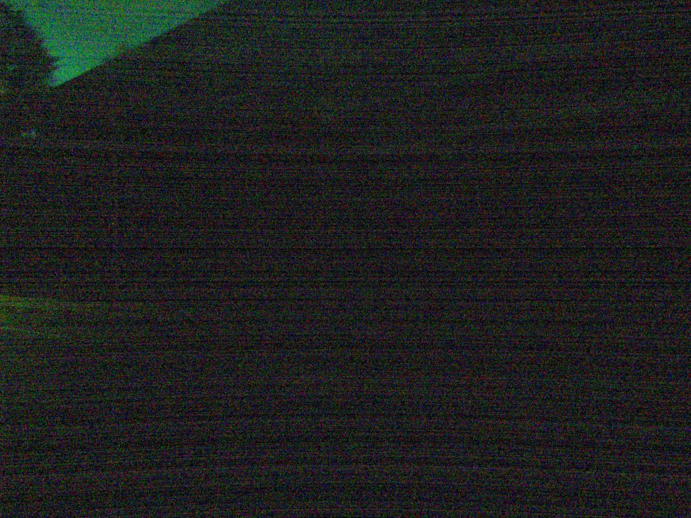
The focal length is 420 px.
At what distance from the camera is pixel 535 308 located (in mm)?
8367

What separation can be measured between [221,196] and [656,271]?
24.1 m

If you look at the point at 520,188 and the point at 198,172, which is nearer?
the point at 520,188

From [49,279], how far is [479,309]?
22183 mm

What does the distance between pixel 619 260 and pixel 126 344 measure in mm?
10492

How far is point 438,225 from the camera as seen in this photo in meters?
16.3

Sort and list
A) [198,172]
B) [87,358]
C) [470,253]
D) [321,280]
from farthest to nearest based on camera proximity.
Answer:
[198,172] → [321,280] → [470,253] → [87,358]

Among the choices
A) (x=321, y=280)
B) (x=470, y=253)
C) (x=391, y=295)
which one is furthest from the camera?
(x=321, y=280)

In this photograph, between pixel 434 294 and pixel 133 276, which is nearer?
pixel 434 294

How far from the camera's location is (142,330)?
9968 mm

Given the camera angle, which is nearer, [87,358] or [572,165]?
[87,358]

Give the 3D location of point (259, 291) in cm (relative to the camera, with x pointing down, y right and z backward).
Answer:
(93, -257, -1270)

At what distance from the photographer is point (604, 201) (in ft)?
44.3

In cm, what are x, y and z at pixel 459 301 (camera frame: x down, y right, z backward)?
(91, 253, -938)

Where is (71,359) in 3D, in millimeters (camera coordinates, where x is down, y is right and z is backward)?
(1622, -4586, -7155)

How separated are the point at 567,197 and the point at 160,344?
1305cm

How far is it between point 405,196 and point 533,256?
8.23 m

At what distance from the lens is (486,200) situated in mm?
14943

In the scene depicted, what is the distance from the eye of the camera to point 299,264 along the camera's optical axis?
1327 centimetres

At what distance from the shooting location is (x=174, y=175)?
83.7ft

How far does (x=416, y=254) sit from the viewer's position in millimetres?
11777

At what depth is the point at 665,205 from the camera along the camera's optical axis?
1217cm

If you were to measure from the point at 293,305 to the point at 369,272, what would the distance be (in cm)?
236
